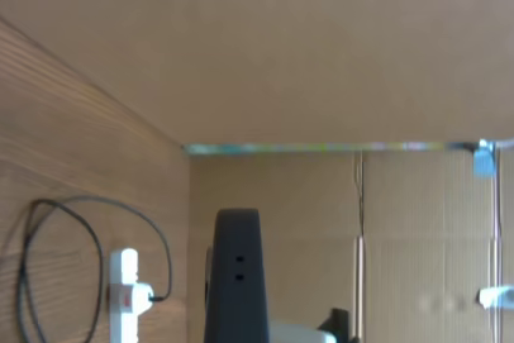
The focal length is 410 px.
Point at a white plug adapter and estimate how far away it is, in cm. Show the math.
Pixel: (129, 293)
Opposite edges: (109, 310), (146, 310)
Span in the image = 146 − 109 = 37 px
Physical span ≈ 6.1 cm
Distance from the camera = focal length × physical span / span in the image = 410 × 6.1 / 37 = 67.6 cm
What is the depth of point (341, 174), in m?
1.011
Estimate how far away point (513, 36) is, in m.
0.486
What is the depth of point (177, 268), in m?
1.001
